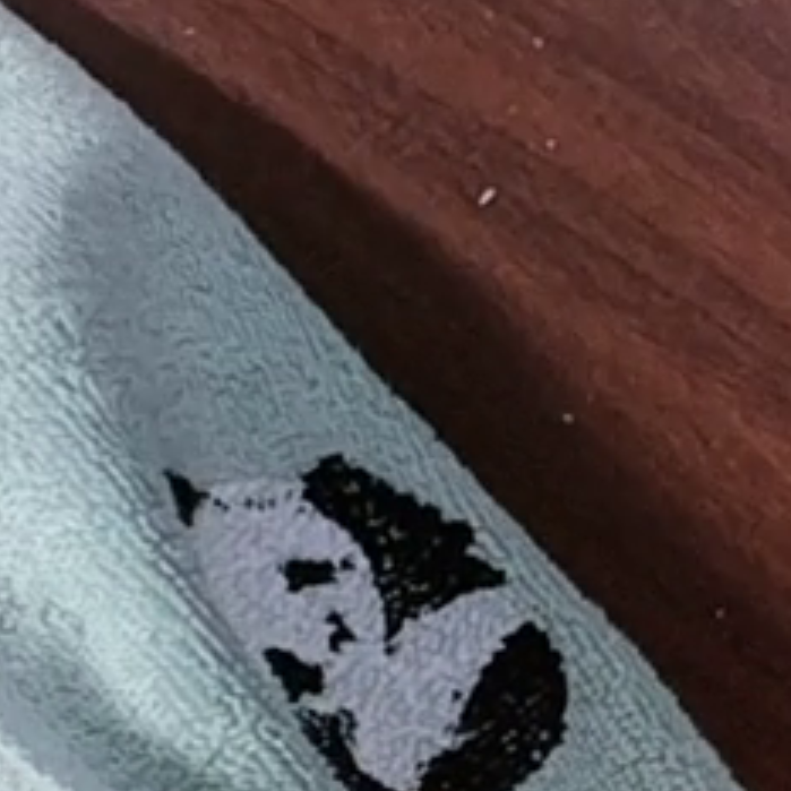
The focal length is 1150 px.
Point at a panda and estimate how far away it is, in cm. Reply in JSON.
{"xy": [409, 660], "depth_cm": 15.7}
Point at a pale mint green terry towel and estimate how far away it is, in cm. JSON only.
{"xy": [100, 677], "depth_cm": 15.6}
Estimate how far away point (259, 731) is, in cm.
15.1
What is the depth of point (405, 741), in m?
0.154
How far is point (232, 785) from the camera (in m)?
0.150
